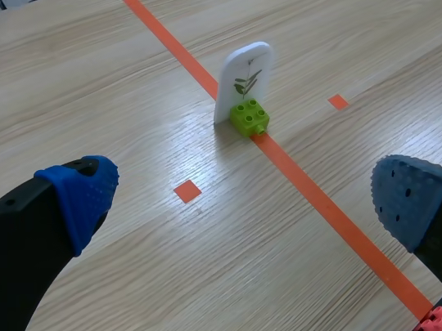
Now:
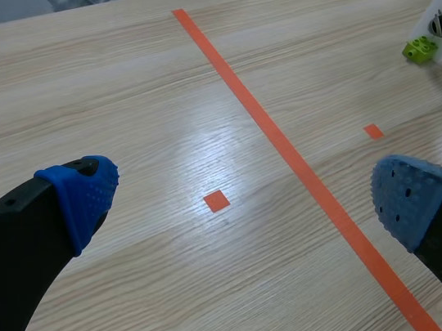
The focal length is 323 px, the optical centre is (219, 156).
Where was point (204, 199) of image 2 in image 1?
[174, 190]
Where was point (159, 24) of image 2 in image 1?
[110, 14]
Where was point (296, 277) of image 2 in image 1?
[274, 257]
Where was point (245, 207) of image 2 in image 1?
[217, 194]
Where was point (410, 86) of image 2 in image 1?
[371, 52]
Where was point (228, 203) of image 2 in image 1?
[200, 192]
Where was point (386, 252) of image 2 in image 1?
[360, 221]
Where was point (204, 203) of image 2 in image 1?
[175, 195]
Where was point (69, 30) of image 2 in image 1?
[15, 30]
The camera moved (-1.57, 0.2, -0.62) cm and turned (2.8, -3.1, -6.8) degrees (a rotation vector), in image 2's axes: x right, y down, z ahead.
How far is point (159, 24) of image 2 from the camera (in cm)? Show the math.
Same point in image 1: (110, 14)
Lens distortion: small
With the camera's turn undone = (110, 14) rotated by (-2.8, 3.1, 6.8) degrees = (147, 24)
Disparity in x = 147 - 159 = -12 px
Pixels from centre = 147 - 219 = -72 px
Depth = (focal length * move right - pixels from centre * move ahead) / disparity = (323 * (-1.57) - (-72) * (-0.62)) / (-12) = (-507.11 - 44.64) / (-12) = -551.75 / (-12) = 46.0 cm
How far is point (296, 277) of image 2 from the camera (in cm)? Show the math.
Same point in image 1: (274, 257)
Lens distortion: small
With the camera's turn undone = (274, 257) rotated by (-2.8, 3.1, 6.8) degrees = (280, 283)
Disparity in x = 280 - 296 = -16 px
Pixels from centre = 280 - 219 = 61 px
Depth = (focal length * move right - pixels from centre * move ahead) / disparity = (323 * (-1.57) - 61 * (-0.62)) / (-16) = (-507.11 - (-37.82)) / (-16) = -469.29 / (-16) = 29.3 cm
